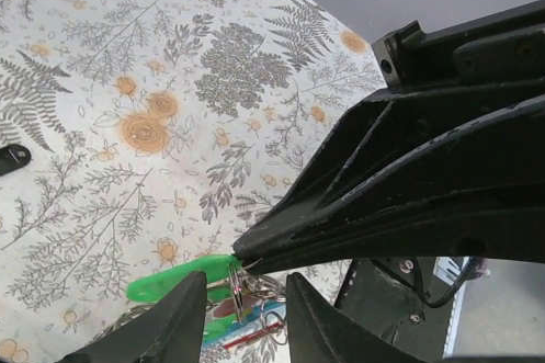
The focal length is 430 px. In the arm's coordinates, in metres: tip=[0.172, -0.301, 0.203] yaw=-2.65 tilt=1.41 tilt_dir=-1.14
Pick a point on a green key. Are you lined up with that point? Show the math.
Green key: pixel (149, 288)
Where the gripper would land, going straight down: (216, 303)
Error right in the image ≈ -0.025 m
Error up in the image ≈ 0.004 m
Image right, in the arm's axes = (cos(yaw), sin(yaw)) = (cos(-2.65), sin(-2.65)) = (-0.882, -0.472)
Image up, in the arm's axes = (-sin(yaw), cos(yaw)) = (0.472, -0.882)
Move = error right × image right + error up × image up = -0.025 × (-0.882, -0.472) + 0.004 × (0.472, -0.882) = (0.024, 0.008) m
Target = tip + move = (0.172, -0.301) + (0.024, 0.008) = (0.196, -0.293) m
Distance to move = √(0.024² + 0.008²) = 0.025 m
Lined up (within 0.02 m)? 0.025 ≥ 0.02, so no
